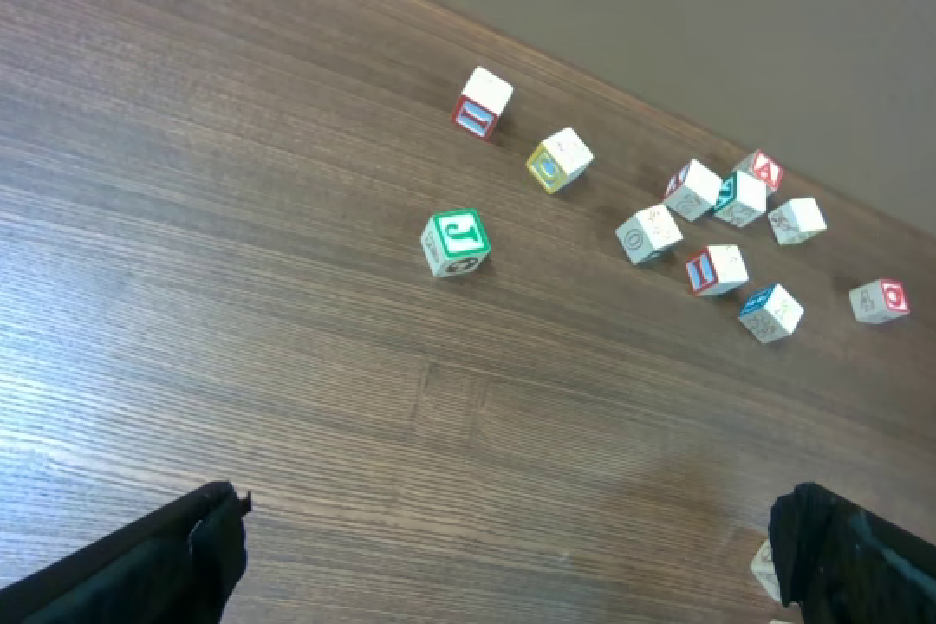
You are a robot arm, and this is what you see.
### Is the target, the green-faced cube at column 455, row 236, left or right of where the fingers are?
left

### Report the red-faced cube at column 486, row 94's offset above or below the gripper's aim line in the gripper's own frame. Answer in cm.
up 3.8

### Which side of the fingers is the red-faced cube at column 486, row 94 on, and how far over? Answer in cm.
left 2.3

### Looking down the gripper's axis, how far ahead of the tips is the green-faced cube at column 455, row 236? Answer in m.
0.250

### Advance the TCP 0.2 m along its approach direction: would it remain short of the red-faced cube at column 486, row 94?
yes

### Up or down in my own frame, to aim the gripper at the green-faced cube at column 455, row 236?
down

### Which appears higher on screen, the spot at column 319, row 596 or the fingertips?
the fingertips

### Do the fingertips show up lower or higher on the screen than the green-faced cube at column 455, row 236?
lower

